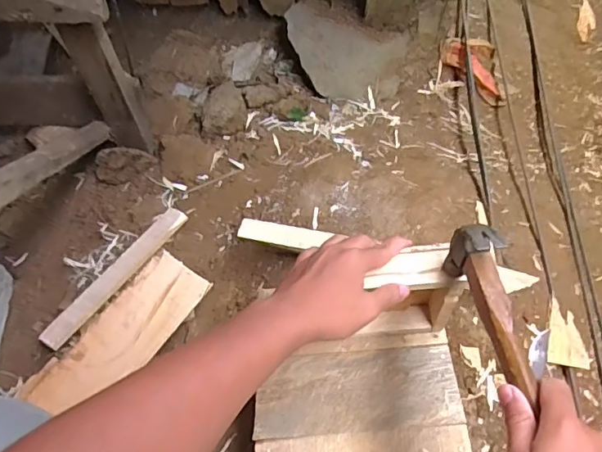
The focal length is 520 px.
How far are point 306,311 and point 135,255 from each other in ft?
1.67

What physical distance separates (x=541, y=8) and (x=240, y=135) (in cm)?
79.2

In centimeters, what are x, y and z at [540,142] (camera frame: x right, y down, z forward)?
(47.7, -16.7, 102.5)

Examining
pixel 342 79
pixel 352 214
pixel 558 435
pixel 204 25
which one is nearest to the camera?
pixel 558 435

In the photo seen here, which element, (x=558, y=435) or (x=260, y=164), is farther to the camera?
(x=260, y=164)

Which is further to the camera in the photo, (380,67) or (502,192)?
(380,67)

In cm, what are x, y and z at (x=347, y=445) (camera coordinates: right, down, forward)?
(5.1, 23.9, 57.1)

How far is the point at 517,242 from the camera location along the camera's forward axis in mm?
852

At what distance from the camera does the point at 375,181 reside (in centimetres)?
85.1

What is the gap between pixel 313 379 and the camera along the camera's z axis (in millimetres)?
606

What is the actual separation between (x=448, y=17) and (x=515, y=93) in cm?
22.3

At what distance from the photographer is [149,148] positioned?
37.84 inches

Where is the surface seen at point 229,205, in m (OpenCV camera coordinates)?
(-0.119, -0.033, 0.882)

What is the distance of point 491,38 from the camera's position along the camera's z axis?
111.3 cm

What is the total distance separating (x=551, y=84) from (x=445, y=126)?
0.27m

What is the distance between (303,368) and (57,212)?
0.57 m

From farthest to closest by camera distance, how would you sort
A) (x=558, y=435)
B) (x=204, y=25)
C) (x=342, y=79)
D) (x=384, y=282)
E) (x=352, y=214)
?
(x=204, y=25) > (x=342, y=79) > (x=352, y=214) > (x=384, y=282) > (x=558, y=435)

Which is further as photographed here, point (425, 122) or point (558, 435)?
point (425, 122)

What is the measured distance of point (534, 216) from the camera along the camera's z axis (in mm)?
883

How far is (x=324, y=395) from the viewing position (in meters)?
0.60

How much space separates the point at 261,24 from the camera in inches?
46.09

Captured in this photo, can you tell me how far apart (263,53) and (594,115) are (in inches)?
28.05

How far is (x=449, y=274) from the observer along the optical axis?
495 millimetres
